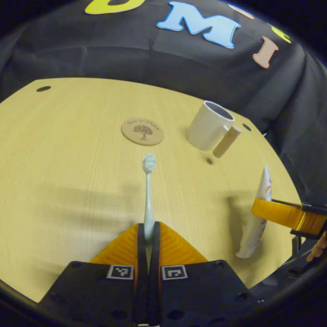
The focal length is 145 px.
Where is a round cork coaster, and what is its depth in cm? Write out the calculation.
Location: (143, 131)
Edge pixels: (121, 125), (163, 137)
Size in the image = √((163 − 121)² + (137 − 125)²) = 44 px
Actual size ≈ 9.3 cm
Distance from the camera = focal length × actual size ÷ size in the image = 145 × 9.3 ÷ 44 = 30.6 cm
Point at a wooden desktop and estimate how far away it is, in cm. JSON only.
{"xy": [40, 181], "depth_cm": 16.3}
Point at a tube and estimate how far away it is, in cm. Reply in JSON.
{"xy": [252, 234], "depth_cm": 14.4}
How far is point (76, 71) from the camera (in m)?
0.514
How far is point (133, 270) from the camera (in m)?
0.066
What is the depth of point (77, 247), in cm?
12.9
